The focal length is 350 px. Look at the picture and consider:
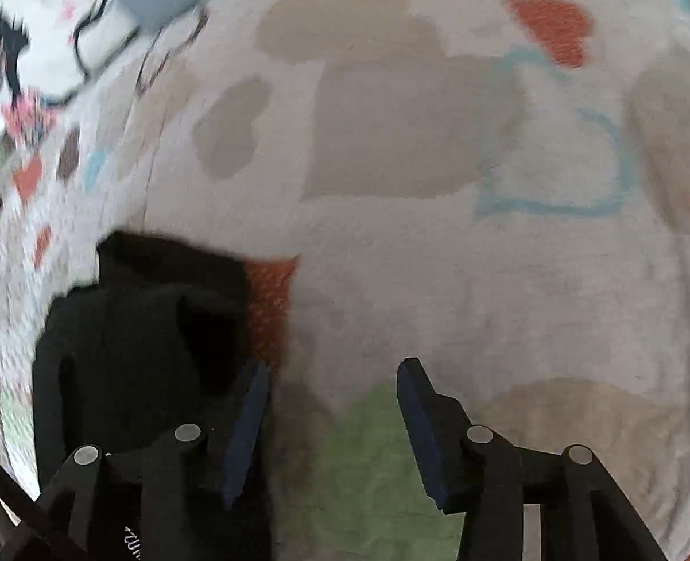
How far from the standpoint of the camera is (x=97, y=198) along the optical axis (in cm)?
26.8

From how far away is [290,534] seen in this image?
0.448 feet

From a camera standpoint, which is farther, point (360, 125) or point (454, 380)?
point (360, 125)

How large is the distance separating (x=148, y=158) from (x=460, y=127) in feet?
0.732

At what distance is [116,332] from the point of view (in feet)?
0.458

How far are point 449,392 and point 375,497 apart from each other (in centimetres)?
5.5

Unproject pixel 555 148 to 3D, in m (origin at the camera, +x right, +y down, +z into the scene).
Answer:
(0.094, -0.057, 0.128)

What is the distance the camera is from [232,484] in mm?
65

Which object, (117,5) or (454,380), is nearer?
(454,380)

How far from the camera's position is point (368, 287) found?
14.8cm

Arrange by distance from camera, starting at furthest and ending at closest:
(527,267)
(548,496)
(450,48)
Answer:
(450,48), (527,267), (548,496)

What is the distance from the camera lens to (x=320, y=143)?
0.561ft

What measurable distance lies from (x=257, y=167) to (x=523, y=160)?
13.5 centimetres

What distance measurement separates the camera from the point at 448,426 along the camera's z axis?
78mm

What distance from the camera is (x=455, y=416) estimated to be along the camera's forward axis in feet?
0.265

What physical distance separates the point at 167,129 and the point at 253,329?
0.577 ft

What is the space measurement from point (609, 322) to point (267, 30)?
272 millimetres

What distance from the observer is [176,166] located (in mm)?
210

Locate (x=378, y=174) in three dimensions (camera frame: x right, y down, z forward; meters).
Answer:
(0.015, -0.048, 0.156)

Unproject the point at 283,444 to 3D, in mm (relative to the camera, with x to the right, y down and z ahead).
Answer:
(-27, 74, 147)

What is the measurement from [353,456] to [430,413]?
6.8 centimetres

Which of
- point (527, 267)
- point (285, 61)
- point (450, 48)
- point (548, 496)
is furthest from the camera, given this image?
point (285, 61)

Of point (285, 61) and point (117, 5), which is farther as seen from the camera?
point (117, 5)
